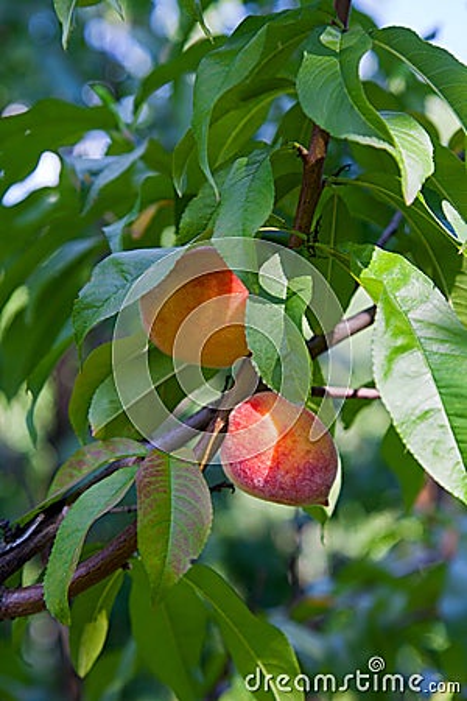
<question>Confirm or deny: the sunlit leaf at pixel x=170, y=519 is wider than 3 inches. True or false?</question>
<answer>false</answer>
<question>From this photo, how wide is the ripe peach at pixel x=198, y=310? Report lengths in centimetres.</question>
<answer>Best guess: 6.8 centimetres.</answer>
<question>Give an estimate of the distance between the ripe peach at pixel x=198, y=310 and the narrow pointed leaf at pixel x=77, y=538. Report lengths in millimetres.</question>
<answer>It's about 148 millimetres.</answer>
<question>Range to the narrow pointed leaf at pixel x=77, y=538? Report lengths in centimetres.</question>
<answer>Estimated at 79.4 centimetres.</answer>
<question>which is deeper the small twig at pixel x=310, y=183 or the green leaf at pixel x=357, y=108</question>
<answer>The small twig, I'd say.</answer>
